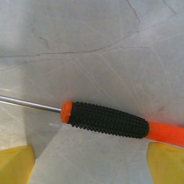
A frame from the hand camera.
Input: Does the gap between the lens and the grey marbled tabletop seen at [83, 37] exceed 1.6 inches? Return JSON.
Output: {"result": true}
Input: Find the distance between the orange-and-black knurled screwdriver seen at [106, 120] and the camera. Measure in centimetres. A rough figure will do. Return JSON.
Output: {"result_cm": 8}
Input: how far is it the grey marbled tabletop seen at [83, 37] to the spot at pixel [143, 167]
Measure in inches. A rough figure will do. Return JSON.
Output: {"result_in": 4}
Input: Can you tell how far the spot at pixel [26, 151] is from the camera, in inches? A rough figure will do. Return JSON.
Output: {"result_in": 3}
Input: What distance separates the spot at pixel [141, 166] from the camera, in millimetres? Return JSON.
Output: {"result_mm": 109}
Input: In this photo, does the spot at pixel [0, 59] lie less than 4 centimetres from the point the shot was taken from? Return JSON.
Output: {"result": false}
